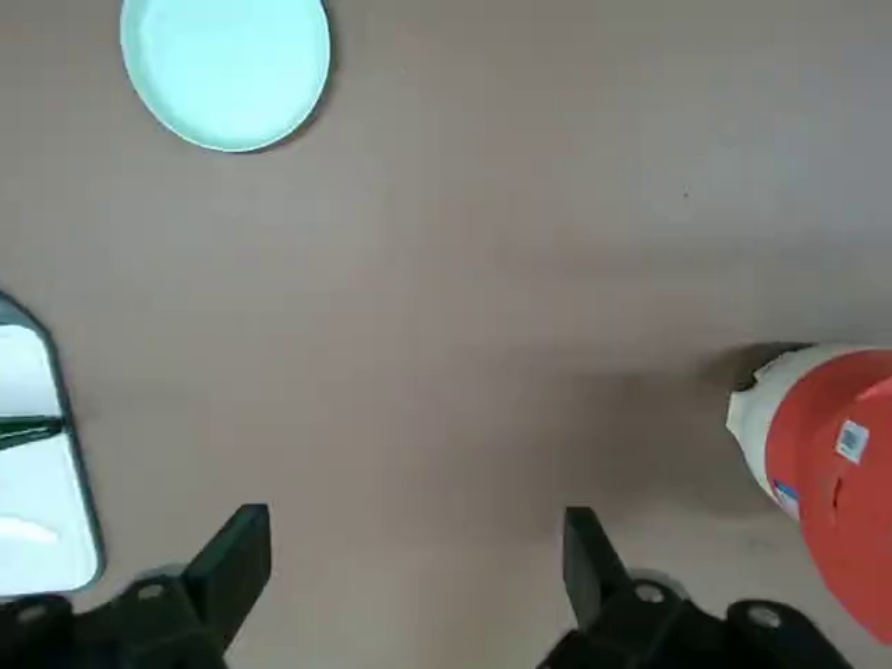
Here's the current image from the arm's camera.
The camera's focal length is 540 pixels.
Lining my fingers up with the white sticker at column 852, row 441 takes a sideways move of 0.306 m right.
The along-axis distance from the fingertips to the white sticker at column 852, row 441 works out to 0.245 m.
